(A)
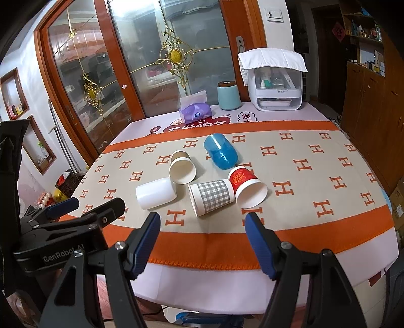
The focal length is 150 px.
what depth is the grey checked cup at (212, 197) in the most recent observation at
Around 298mm
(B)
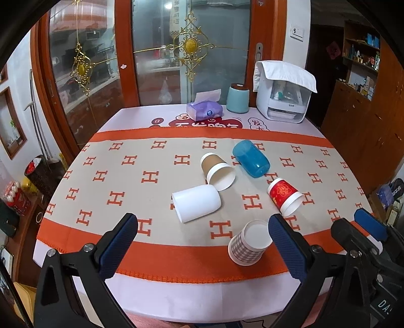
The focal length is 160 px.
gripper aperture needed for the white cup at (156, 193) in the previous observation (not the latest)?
Around 61mm
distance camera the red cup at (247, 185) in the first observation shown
Around 283mm
